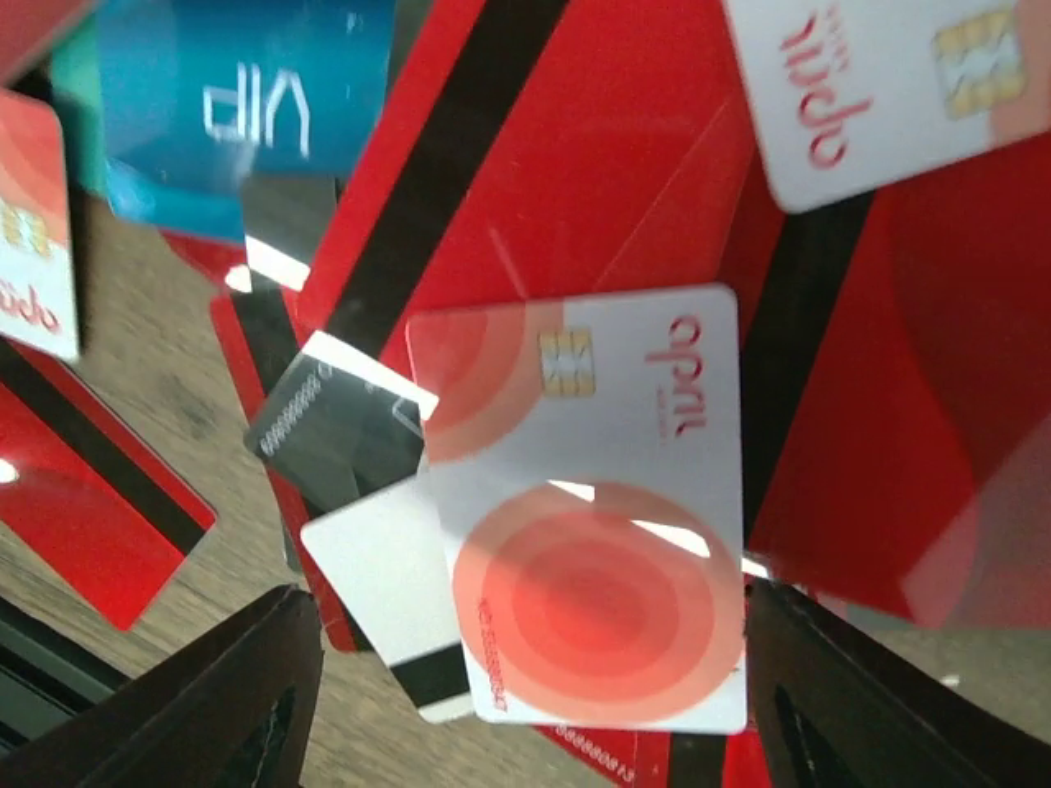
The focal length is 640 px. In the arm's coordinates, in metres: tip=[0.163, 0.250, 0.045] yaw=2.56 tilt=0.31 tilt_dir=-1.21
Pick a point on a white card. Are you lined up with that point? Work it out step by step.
White card: pixel (582, 430)
Going straight down, the gripper lands at: (565, 549)
Offset right in the image ~ 0.003 m
Offset up in the image ~ 0.023 m
Image right, in the arm's axes = (cos(yaw), sin(yaw)) = (cos(2.56), sin(2.56)) = (-0.836, 0.549)
Image up, in the arm's axes = (-sin(yaw), cos(yaw)) = (-0.549, -0.836)
Move = offset right * image right + offset up * image up = 0.003 * (-0.836, 0.549) + 0.023 * (-0.549, -0.836) = (-0.015, -0.018) m
Goal = tip + move = (0.163, 0.250) + (-0.015, -0.018) = (0.148, 0.232) m
Length of the move = sqrt((-0.015)**2 + (-0.018)**2) = 0.023 m
Lined up (within 0.02 m)? 0.023 >= 0.02, so no
